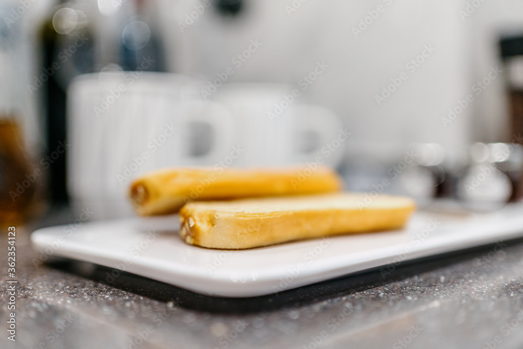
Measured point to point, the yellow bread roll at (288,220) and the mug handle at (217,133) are 244 mm apart.
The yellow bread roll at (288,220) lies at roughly 352 mm from the camera.
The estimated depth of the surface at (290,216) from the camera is 352 mm.
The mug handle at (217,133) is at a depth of 580 mm.
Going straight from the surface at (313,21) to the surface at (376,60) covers 107 mm.
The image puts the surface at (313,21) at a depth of 819 mm.
